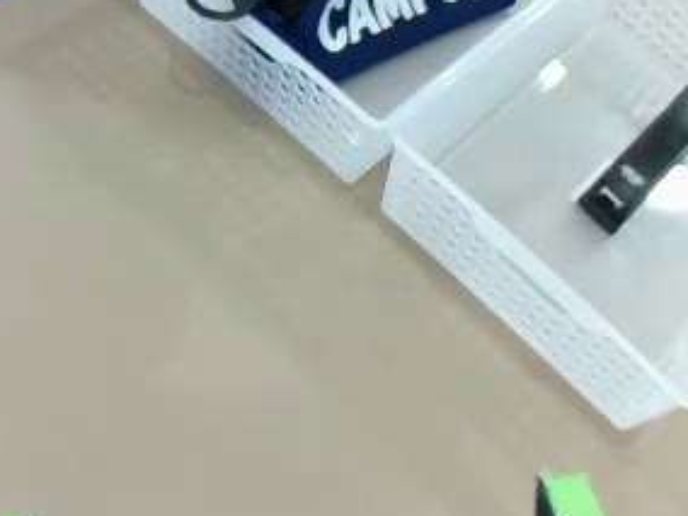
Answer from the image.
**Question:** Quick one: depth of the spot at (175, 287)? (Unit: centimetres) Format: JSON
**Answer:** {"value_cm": 46.8}

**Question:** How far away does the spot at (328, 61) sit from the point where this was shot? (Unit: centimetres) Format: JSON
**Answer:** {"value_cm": 53.8}

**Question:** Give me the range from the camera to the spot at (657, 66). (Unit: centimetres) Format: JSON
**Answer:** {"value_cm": 62.9}

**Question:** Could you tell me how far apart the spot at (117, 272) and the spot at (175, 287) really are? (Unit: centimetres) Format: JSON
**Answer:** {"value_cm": 3.3}

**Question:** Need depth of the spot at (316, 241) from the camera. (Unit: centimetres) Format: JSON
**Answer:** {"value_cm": 50.0}

